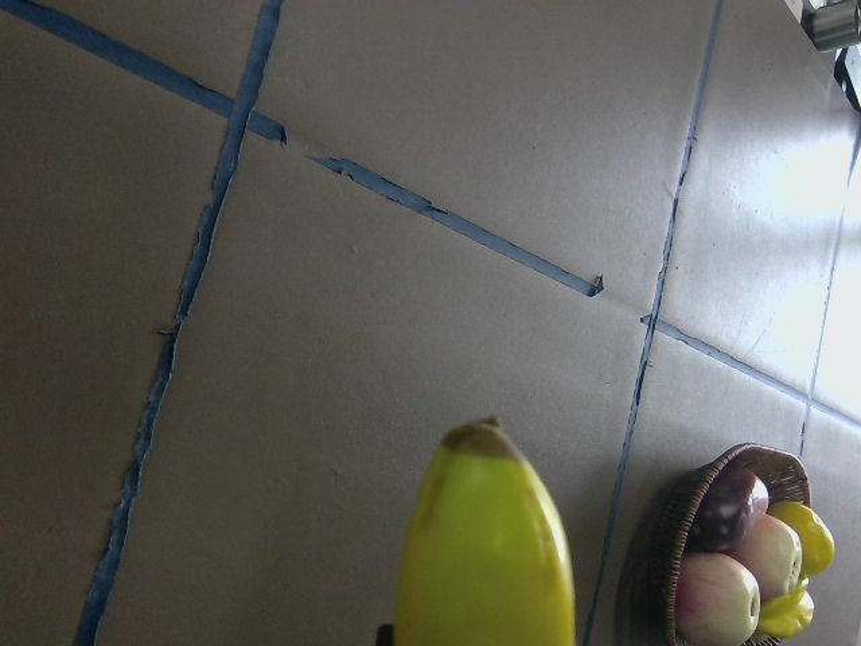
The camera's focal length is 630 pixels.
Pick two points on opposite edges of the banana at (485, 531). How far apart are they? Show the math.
Physical span ≈ 3.2 cm
Edge pixels: (408, 531), (563, 531)
Span in the image = 563 - 408 = 155 px
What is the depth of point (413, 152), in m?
0.373
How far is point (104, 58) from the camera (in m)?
0.265
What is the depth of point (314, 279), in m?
0.337
